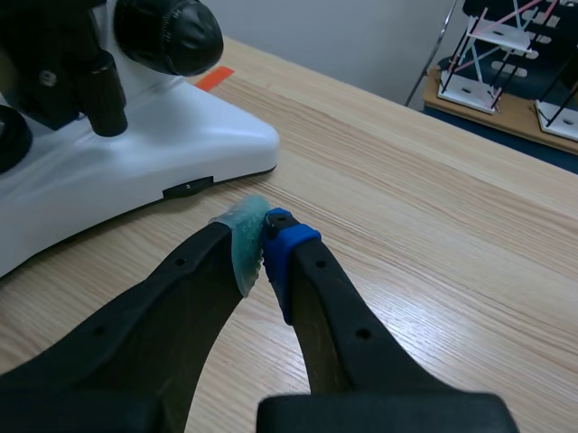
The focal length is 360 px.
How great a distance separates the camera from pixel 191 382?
9.1 cm

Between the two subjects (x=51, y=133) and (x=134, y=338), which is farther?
(x=51, y=133)

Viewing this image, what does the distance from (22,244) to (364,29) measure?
47.52 inches

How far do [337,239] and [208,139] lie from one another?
0.447 ft

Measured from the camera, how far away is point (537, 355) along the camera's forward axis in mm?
261

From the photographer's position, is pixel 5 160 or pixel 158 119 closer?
pixel 5 160

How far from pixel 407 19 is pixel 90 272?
1216mm

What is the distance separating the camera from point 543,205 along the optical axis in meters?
0.362

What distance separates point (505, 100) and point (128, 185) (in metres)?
1.098

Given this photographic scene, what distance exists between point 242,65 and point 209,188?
222 millimetres

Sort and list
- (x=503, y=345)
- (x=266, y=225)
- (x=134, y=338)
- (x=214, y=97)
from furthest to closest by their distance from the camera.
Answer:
1. (x=214, y=97)
2. (x=503, y=345)
3. (x=266, y=225)
4. (x=134, y=338)

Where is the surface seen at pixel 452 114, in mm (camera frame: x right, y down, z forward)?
(441, -283, 985)

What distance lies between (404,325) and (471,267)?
0.294 feet

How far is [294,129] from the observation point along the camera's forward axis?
39.0 cm

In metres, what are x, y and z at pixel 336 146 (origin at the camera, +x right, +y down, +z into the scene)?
(0.045, -0.073, 0.380)

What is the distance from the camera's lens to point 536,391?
0.244m

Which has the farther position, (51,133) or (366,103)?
(366,103)

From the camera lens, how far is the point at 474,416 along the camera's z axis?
42 mm

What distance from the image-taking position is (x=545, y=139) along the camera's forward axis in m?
0.922

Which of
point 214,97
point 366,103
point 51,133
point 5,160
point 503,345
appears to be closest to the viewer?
point 5,160

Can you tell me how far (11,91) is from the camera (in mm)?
218

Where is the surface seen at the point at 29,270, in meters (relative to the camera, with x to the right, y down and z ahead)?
(-0.192, 0.040, 0.253)

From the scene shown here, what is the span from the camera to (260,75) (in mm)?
451
